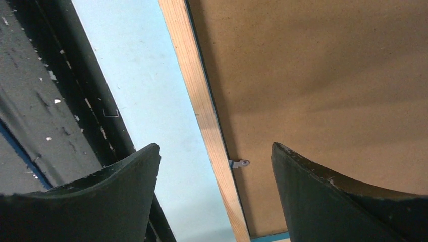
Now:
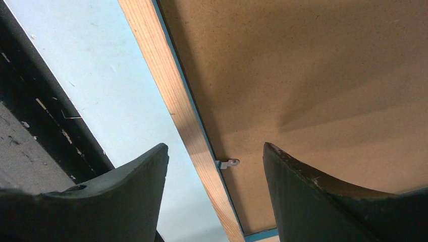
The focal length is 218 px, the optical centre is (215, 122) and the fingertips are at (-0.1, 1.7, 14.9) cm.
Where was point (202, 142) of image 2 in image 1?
[219, 142]
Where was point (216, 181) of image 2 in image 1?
[228, 179]
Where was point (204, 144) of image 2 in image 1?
[220, 144]
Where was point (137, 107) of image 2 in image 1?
[167, 109]
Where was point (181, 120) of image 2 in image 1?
[204, 121]
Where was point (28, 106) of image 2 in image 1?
[79, 104]
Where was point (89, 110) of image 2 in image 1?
[128, 110]
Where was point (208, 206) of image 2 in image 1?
[218, 205]
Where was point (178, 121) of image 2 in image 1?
[201, 121]
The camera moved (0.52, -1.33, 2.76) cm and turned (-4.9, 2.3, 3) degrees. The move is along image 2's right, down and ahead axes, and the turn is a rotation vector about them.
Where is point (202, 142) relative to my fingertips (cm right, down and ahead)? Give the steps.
Match in image 1: (219, 142)
Lens distortion: small
Corrected for the turn = (219, 142) rotated by (4.9, -2.3, -3) degrees = (211, 123)
Shift in y = 123 - 142 = -19 px
Pixels from centre = 123 - 122 = 1 px
Depth = (focal length · move down - pixels from centre · move ahead) / shift = (218 · (-1.33) - 1 · 2.76) / (-19) = (-289.94 - 2.76) / (-19) = -292.7 / (-19) = 15.4 cm
Right of the camera = (x - centre x) · depth / focal length = (202 - 215) · 15.4 / 218 = -0.9 cm
Down from the camera = (y - centre y) · depth / focal length = (142 - 122) · 15.4 / 218 = 1.4 cm
From the fingertips = (right, down, depth) - fingertips = (-0.9, 1.4, 15.4) - (-0.1, 1.7, 14.9) = (-0.8, -0.3, 0.5) cm
Would closing now pinch that exact spot? maybe
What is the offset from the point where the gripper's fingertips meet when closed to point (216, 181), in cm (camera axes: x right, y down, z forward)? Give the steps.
Match in image 1: (228, 179)
Lens distortion: small
Corrected for the turn = (228, 179) rotated by (4.9, -2.3, -3) degrees = (221, 159)
Shift in y = 159 - 181 = -22 px
Pixels from centre = 159 - 122 = 37 px
Depth = (focal length · move down - pixels from centre · move ahead) / shift = (218 · (-1.33) - 37 · 2.76) / (-22) = (-289.94 - 102.12) / (-22) = -392.06 / (-22) = 17.8 cm
Right of the camera = (x - centre x) · depth / focal length = (216 - 215) · 17.8 / 218 = 0.1 cm
Down from the camera = (y - centre y) · depth / focal length = (181 - 122) · 17.8 / 218 = 4.8 cm
From the fingertips = (right, down, depth) - fingertips = (0.1, 4.8, 17.8) - (-0.1, 1.7, 14.9) = (0.2, 3.1, 2.9) cm
Would closing now pinch that exact spot? no
